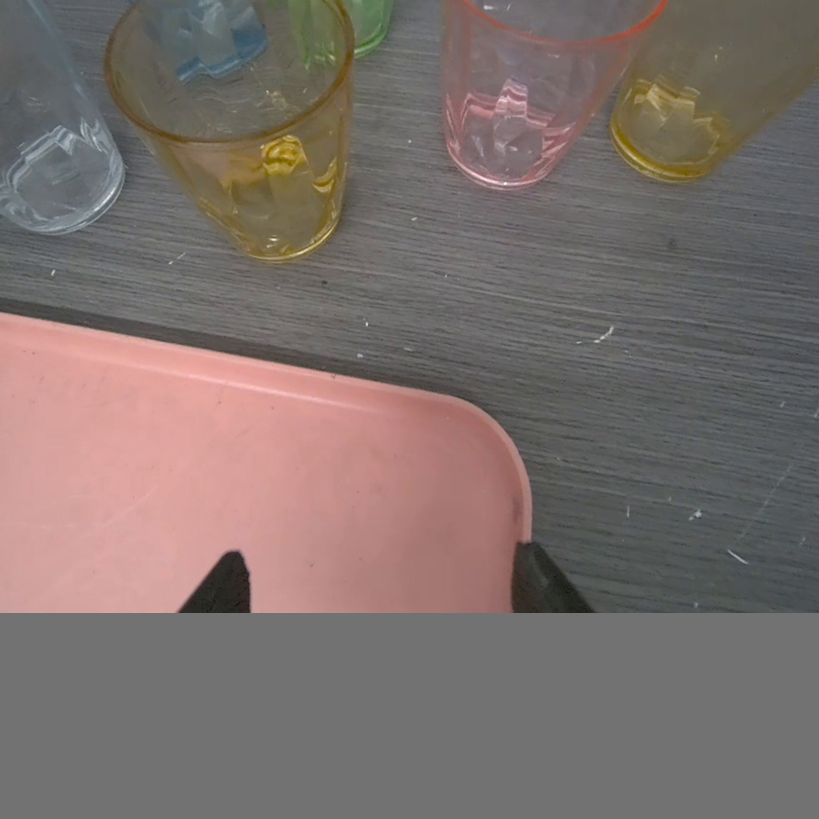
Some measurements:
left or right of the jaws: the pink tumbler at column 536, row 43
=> Looks like right.
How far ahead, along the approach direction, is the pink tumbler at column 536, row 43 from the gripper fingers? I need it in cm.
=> Around 12.2cm forward.
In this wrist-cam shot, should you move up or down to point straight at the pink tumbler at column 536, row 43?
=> I'd say up.
